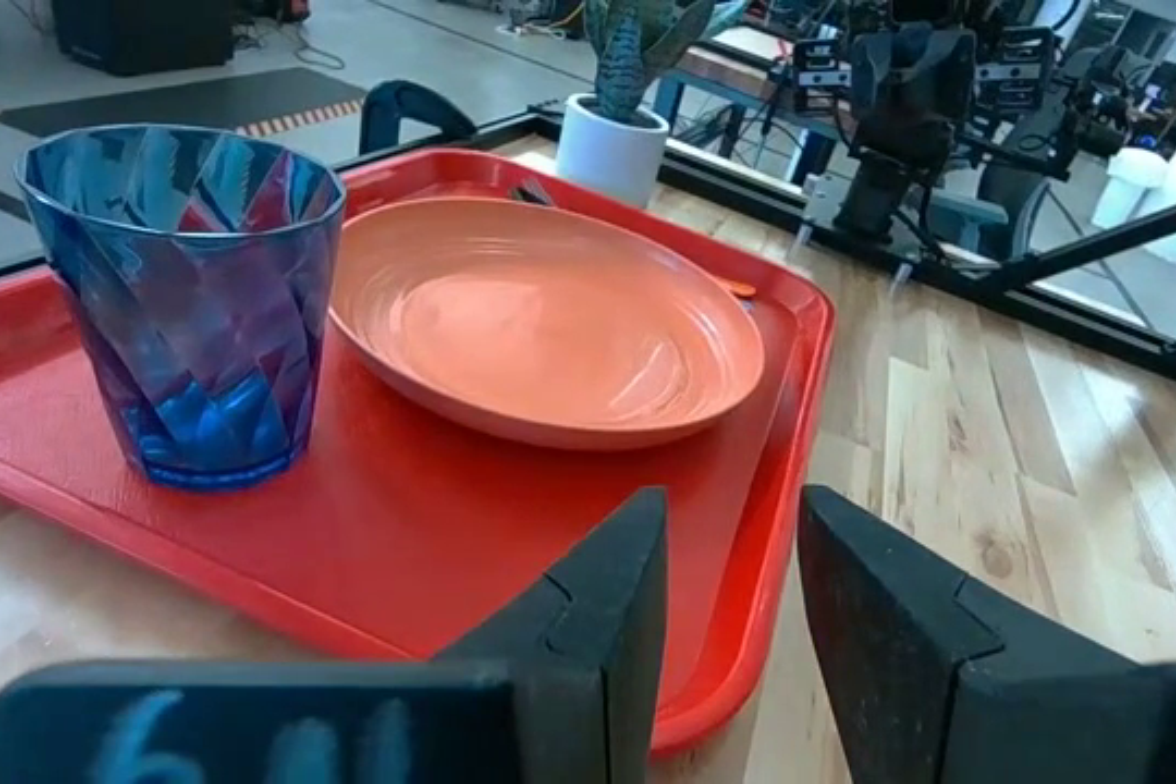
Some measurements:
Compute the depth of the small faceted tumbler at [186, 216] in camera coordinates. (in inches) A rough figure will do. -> Around 10 inches
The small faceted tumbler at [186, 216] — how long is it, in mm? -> Around 124 millimeters
